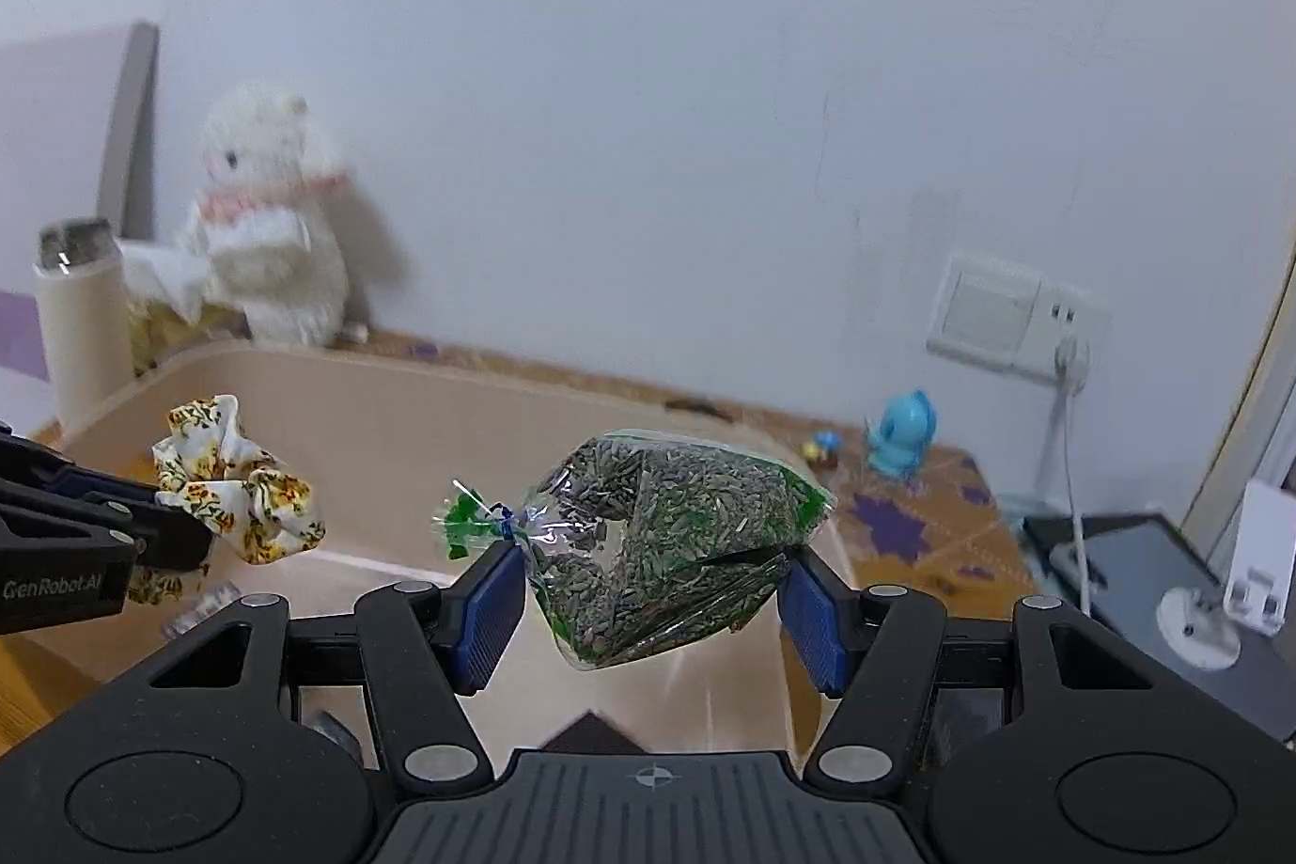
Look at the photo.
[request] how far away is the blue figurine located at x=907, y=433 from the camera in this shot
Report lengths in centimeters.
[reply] 52.8 centimeters.
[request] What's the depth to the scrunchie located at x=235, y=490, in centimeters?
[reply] 19.3 centimeters.
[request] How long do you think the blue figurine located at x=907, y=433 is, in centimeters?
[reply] 7.4 centimeters.
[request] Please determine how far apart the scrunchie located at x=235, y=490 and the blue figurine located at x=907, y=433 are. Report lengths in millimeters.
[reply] 472 millimeters.
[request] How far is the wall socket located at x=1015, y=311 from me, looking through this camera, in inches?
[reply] 22.1 inches.
